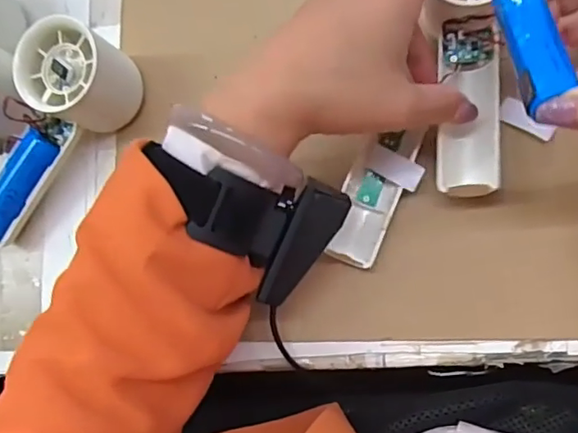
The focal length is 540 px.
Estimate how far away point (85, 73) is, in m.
0.321
